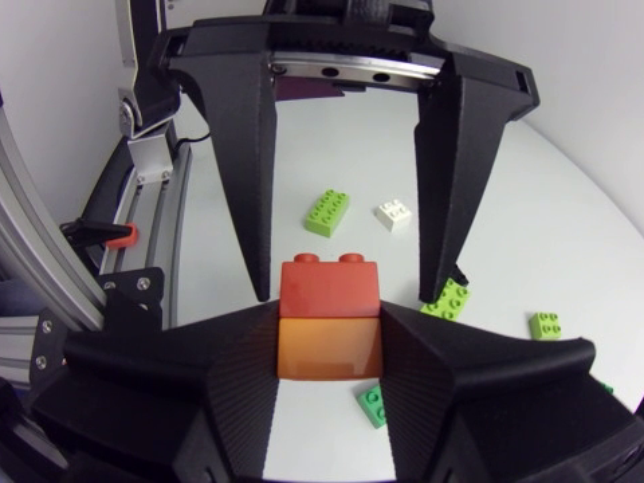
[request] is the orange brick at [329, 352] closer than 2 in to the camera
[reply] No
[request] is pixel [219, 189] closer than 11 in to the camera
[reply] No
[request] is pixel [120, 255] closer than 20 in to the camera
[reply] Yes
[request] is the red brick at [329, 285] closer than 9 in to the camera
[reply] Yes
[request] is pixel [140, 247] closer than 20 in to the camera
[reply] Yes
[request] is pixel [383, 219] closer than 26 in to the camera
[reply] Yes
